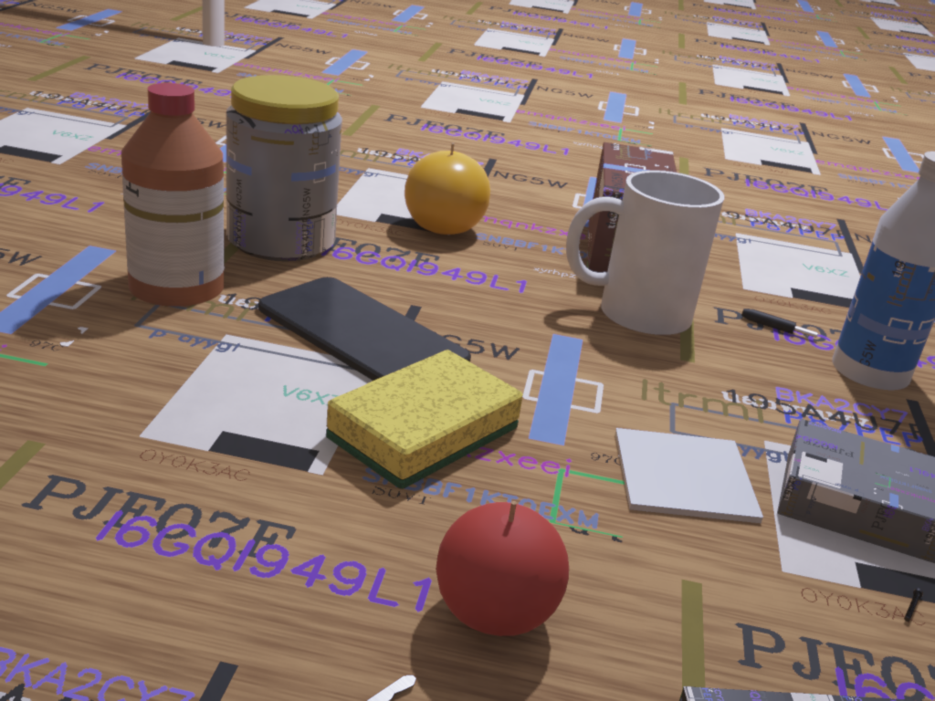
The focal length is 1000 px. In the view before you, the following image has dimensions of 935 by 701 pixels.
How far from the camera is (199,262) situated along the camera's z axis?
700mm

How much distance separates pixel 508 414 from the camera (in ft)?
1.994

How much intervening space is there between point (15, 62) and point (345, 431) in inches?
32.90

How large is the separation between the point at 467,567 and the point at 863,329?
1.331 ft

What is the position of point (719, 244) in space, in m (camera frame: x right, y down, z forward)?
(0.234, -0.099, 0.931)

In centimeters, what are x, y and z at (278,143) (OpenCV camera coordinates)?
(-13.9, -15.2, 73.7)

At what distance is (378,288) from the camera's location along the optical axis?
769mm

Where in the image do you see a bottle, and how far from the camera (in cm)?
[173,204], 67.0 cm

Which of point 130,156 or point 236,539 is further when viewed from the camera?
point 130,156

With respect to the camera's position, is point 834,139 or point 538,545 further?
point 834,139

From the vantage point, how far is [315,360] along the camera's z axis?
26.26 inches

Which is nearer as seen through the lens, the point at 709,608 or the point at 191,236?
the point at 709,608

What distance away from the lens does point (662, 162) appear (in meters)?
0.871

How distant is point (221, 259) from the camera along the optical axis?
0.722 meters

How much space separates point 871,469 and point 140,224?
49.1 centimetres

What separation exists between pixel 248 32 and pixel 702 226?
0.920 meters

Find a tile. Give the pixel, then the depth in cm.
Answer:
(686,476), 59.3 cm

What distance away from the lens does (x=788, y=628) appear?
498 mm

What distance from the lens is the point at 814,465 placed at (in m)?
0.576
